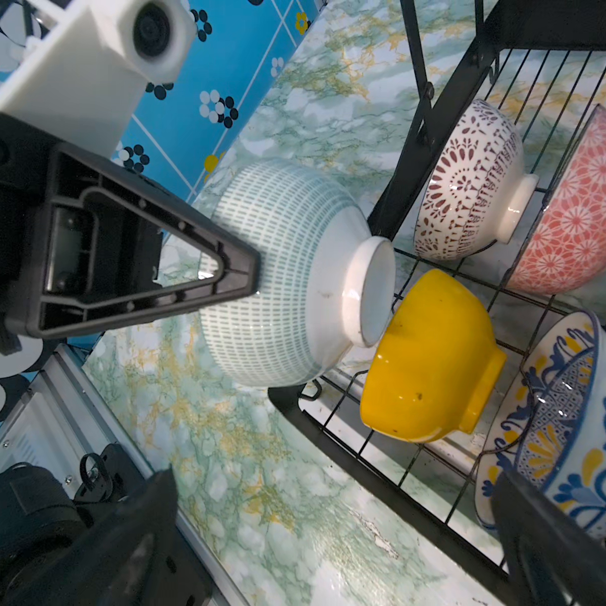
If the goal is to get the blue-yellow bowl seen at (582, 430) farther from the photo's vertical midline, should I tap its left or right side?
left

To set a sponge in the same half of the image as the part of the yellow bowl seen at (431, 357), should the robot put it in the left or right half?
right

